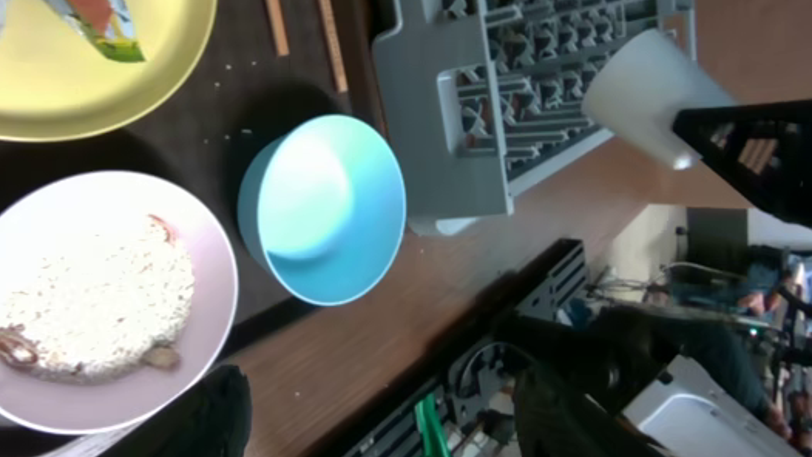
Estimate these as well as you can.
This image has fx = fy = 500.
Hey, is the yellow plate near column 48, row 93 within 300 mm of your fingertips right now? yes
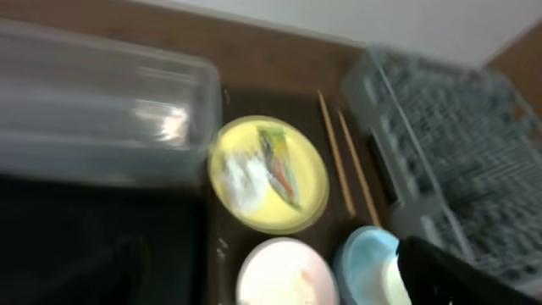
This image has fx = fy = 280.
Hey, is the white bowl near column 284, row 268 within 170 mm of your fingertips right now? no
